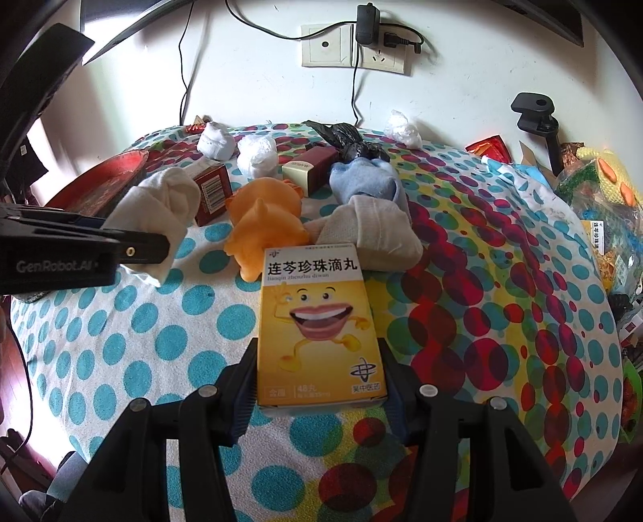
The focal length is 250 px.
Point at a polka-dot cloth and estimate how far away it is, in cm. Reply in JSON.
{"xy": [503, 308], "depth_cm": 13.8}
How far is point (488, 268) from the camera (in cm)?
16.4
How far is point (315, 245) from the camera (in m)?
0.135
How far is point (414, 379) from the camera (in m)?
0.080
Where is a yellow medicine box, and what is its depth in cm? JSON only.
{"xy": [318, 359], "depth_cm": 9.4}
